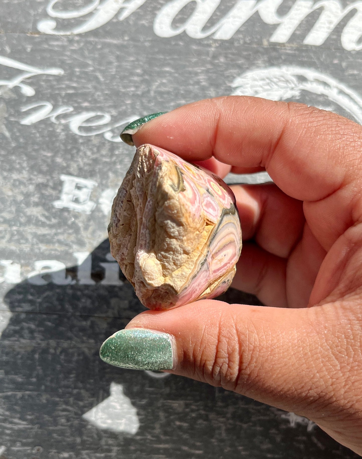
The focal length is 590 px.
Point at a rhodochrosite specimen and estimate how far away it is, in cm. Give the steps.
Location: (174, 230)
Endpoints: (152, 146), (192, 300)
Apparent span = sqrt((192 - 152)^2 + (300 - 146)^2) = 159 px
True span: about 4.0 cm
Distance from the camera = focal length * true span / apparent span = 590 * 4.0 / 159 = 14.8 cm
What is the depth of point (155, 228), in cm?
14.5
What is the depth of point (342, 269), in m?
0.16
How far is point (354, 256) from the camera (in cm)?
16.2
